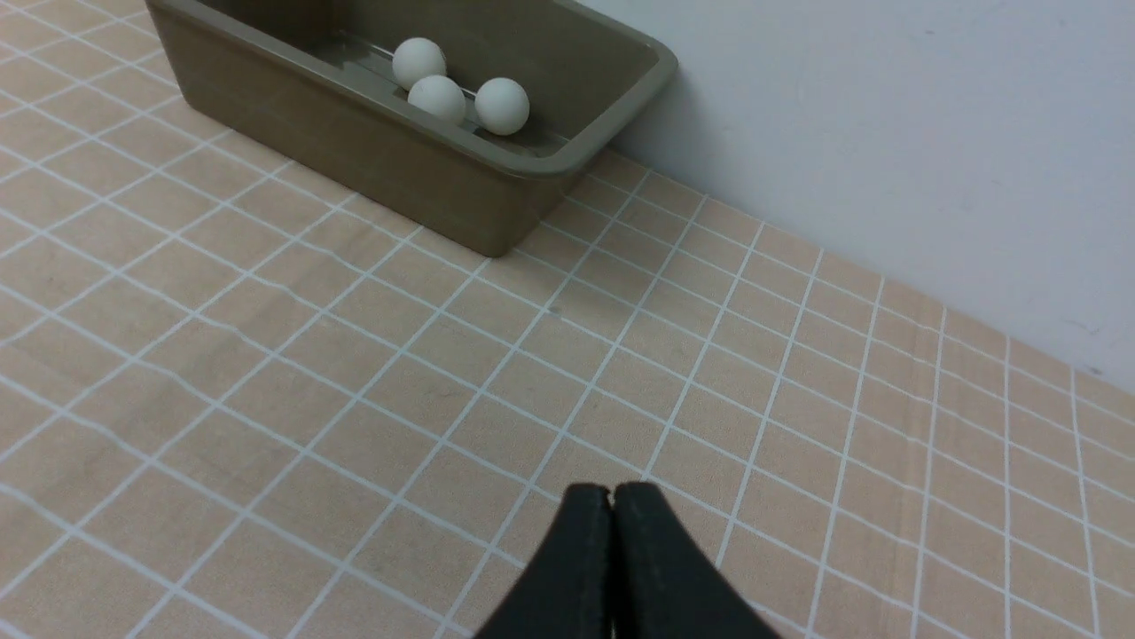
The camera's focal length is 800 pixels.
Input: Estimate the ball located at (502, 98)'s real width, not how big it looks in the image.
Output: 0.038 meters
